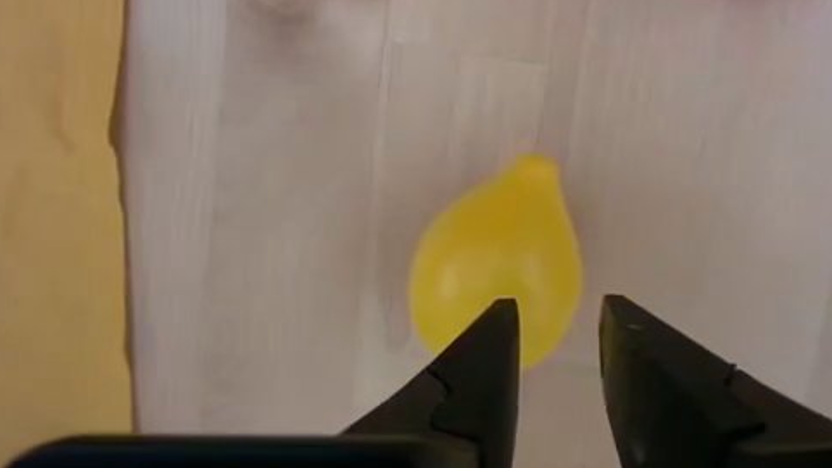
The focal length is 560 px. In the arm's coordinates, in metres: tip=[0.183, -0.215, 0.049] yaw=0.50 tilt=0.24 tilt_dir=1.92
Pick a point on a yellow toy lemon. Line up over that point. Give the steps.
Yellow toy lemon: pixel (497, 252)
Where the gripper would land: (532, 293)
Offset right in the picture ≈ -0.008 m
Offset up in the picture ≈ 0.010 m
Picture right, in the arm's axes = (cos(yaw), sin(yaw)) = (cos(0.50), sin(0.50)) = (0.878, 0.479)
Picture up, in the arm's axes = (-sin(yaw), cos(yaw)) = (-0.479, 0.878)
Move = offset right × picture right + offset up × picture up = -0.008 × (0.878, 0.479) + 0.010 × (-0.479, 0.878) = (-0.012, 0.005) m
New position = tip + move = (0.183, -0.215) + (-0.012, 0.005) = (0.171, -0.210) m
Distance to move = √((-0.012)² + 0.005²) = 0.013 m
Lined up already (within 0.02 m)? 0.013 < 0.02, so yes
